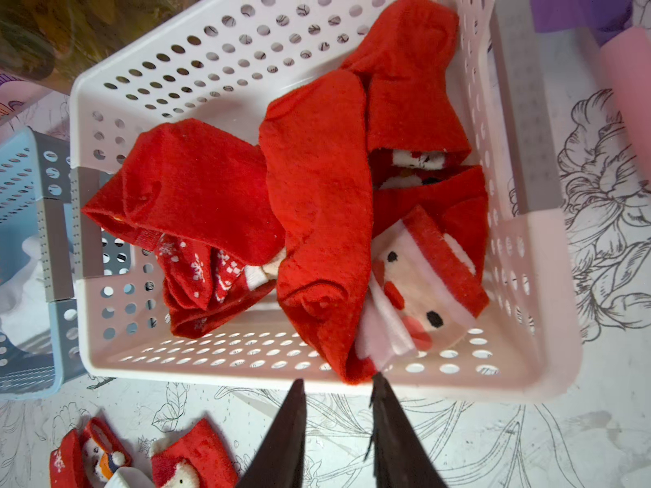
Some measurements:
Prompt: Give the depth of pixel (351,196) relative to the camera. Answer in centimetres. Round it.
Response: The camera is 15 cm from pixel (351,196).

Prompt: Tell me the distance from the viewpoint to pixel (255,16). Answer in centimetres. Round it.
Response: Approximately 17 cm.

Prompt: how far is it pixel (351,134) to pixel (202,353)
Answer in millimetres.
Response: I'd say 166 mm.

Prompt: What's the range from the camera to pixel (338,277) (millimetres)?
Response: Maybe 160 mm.

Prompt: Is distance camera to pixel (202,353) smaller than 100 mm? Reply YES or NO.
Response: NO.

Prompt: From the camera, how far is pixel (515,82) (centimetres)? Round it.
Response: That's 10 cm.

